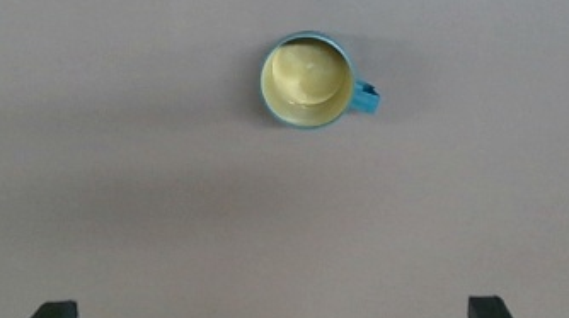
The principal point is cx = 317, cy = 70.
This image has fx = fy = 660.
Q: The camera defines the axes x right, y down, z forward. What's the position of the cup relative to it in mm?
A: (-7, 15, 644)
